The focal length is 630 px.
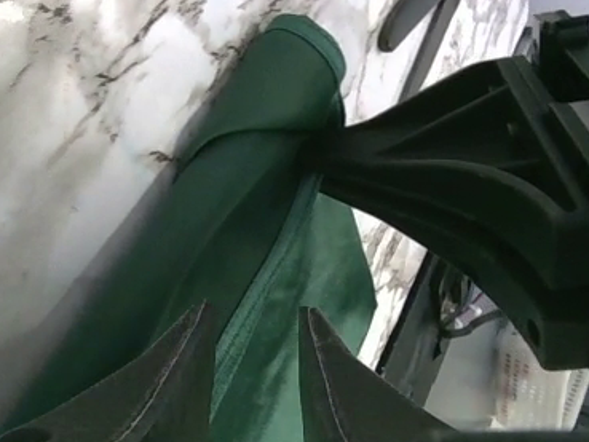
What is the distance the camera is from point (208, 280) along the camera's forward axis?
190 millimetres

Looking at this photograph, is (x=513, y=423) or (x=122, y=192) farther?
(x=513, y=423)

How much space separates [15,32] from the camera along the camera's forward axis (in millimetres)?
129

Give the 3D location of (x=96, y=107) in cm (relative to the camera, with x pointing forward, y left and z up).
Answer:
(15.2, 4.8, 2.8)

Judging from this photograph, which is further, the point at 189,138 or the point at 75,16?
the point at 189,138

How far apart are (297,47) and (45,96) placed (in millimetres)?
96

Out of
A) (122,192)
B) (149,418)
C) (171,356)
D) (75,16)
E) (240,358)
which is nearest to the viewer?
(149,418)

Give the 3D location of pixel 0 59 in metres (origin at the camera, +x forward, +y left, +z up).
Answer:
(0.127, 0.060, 0.033)

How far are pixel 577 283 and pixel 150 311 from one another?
0.110m

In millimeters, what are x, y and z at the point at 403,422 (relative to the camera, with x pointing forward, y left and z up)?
(79, -14, -26)

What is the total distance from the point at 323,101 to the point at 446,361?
0.423 m

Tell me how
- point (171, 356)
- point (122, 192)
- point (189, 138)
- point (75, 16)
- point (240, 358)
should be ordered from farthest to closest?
point (240, 358), point (189, 138), point (122, 192), point (75, 16), point (171, 356)

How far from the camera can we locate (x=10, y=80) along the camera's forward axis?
0.130m

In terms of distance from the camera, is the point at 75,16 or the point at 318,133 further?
the point at 318,133

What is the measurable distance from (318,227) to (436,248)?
2.49 inches

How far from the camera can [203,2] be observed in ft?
0.601

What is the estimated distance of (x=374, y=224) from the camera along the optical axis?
1.149 ft

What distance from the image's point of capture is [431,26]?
1.240 feet

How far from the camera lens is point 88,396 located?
0.290 feet

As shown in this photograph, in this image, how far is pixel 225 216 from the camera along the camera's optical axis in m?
0.188

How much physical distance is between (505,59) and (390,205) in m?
0.065

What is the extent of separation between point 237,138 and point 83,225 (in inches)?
2.26

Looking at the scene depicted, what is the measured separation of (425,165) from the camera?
7.68 inches
